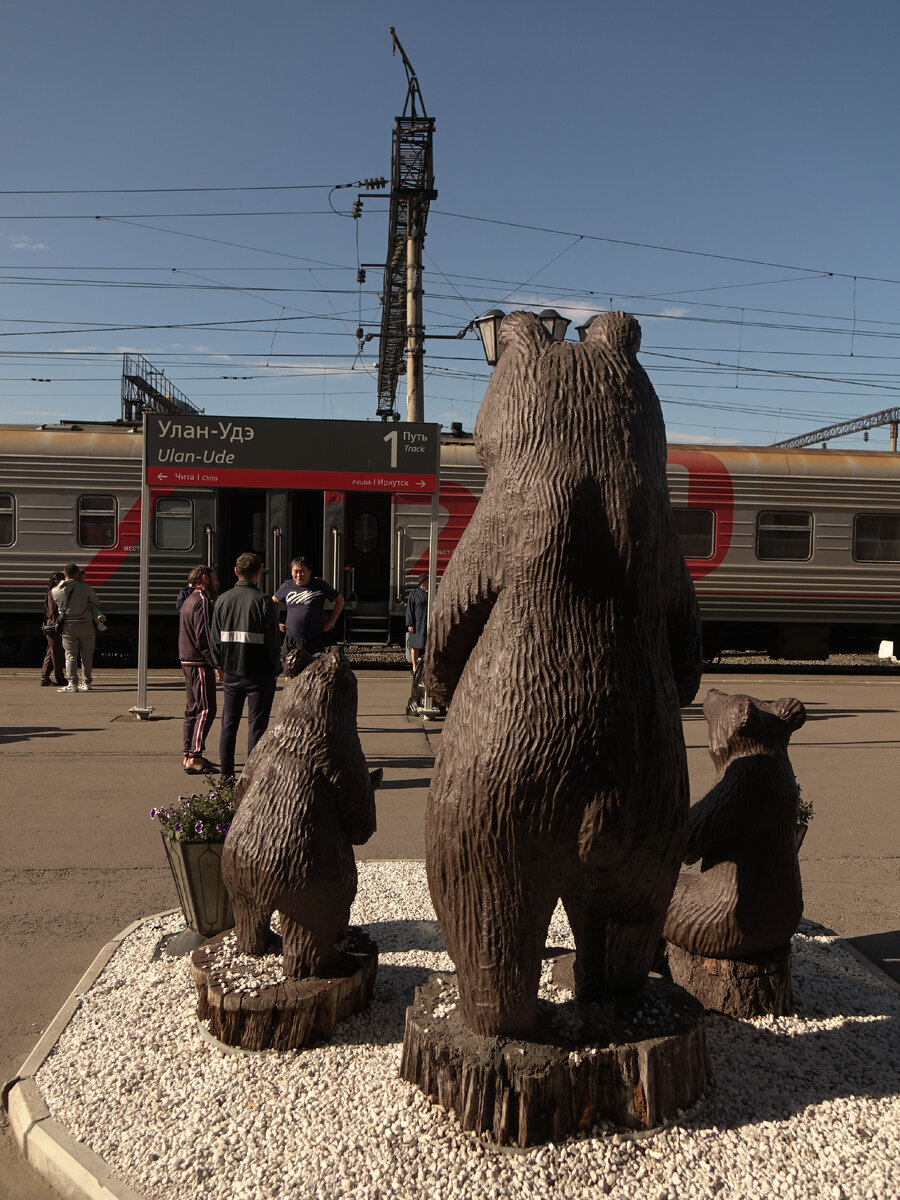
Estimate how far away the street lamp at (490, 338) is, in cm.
595.3
